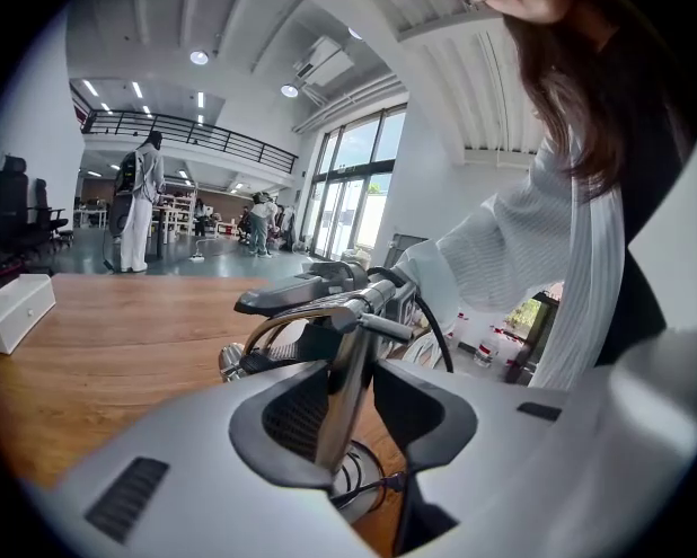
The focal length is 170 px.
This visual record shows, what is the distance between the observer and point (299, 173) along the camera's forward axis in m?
5.500

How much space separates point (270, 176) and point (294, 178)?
919 mm

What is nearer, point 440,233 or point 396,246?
point 440,233

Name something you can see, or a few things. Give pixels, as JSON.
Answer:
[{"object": "white box", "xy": [16, 309]}]

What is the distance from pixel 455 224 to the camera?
2269mm

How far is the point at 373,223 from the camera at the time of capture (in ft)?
12.495

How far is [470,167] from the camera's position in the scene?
6.571ft

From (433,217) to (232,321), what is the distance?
2920mm

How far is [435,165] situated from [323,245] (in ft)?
11.863

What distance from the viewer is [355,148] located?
4.173 m

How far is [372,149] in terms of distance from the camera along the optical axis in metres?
3.726

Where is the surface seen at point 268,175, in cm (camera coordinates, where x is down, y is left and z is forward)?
(-375.8, 288.1, 527.8)

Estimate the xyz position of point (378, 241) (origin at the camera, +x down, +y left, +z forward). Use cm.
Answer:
(-73.0, -58.3, 325.1)

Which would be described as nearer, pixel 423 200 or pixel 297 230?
pixel 423 200

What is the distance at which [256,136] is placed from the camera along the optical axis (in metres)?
4.482

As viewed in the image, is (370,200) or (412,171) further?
(370,200)

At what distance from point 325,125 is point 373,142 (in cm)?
240.9

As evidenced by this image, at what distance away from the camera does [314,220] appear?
5365 mm
